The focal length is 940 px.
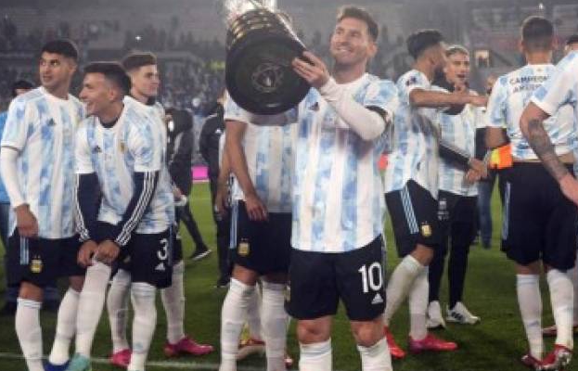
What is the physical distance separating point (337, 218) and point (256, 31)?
1025mm

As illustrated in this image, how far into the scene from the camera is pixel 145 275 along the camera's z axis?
5.91m

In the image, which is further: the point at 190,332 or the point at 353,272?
the point at 190,332

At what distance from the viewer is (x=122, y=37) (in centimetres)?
4035

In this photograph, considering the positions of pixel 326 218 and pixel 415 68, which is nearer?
pixel 326 218

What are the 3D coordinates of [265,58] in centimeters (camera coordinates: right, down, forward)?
(-9, -51, 384)

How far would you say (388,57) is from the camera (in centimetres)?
3961

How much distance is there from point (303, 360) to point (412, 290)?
7.51 feet

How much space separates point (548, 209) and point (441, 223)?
127cm

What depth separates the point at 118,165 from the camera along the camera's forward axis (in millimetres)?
5926

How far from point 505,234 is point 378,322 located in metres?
1.96

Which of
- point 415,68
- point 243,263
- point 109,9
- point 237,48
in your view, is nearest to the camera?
point 237,48

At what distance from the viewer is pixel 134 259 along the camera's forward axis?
234 inches

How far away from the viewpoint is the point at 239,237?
18.5 ft

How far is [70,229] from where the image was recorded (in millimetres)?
5991

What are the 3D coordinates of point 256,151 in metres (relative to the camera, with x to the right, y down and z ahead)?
(-0.19, -0.20, 5.71)

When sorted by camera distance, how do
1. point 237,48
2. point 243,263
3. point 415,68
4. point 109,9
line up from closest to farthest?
point 237,48 < point 243,263 < point 415,68 < point 109,9

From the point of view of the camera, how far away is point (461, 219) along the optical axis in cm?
745

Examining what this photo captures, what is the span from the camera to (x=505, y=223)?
241 inches

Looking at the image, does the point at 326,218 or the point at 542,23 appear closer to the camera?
the point at 326,218

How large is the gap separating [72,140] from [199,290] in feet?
12.2

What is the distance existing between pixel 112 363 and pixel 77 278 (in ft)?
2.46

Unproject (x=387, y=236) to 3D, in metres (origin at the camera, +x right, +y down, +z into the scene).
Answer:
(1.39, 0.73, 13.31)
